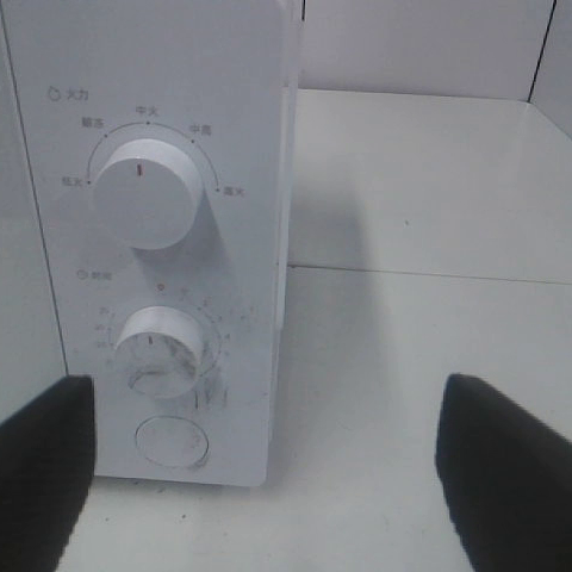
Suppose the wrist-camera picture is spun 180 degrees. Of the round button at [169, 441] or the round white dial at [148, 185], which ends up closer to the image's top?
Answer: The round button
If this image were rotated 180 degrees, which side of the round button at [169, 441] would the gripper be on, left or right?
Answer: Left
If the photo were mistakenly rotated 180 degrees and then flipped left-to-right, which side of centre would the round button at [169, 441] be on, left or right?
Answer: Left
